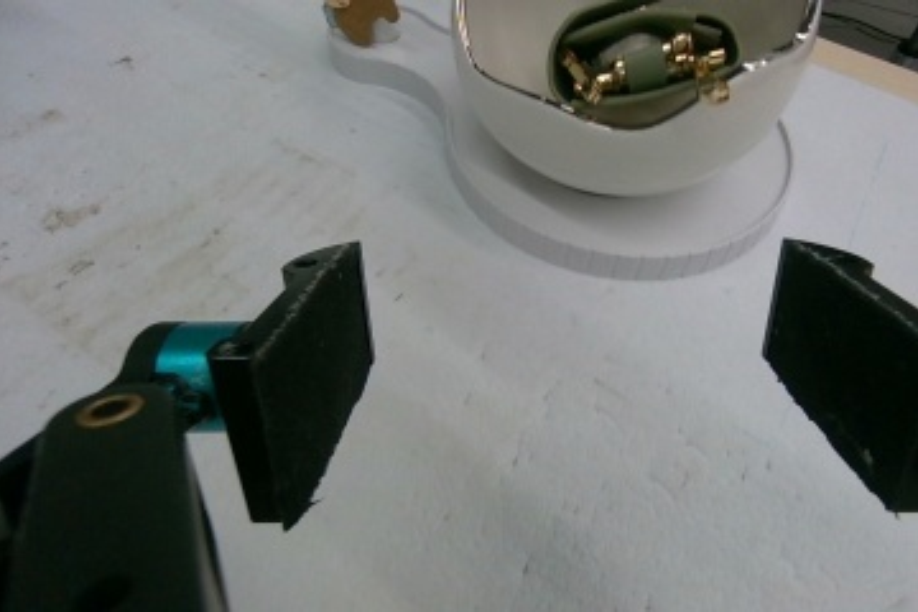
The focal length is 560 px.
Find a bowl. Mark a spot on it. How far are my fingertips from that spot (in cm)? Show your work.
Where the fingertips would meet: at (568, 337), depth ≈ 11.2 cm
Bowl: at (646, 149), depth ≈ 18.4 cm
Ahead = object depth - fingertip depth = 18.4 - 11.2 = 7.2 cm
Right of the fingertips ≈ 3.2 cm
Down from the fingertips ≈ -5.8 cm
Straight-line distance = √(ahead² + right² + down²) = √(7.2² + 3.2² + (-5.8)²) = 9.8 cm
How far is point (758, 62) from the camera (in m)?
0.171
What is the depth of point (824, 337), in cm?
9.2
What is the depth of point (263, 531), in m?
0.166
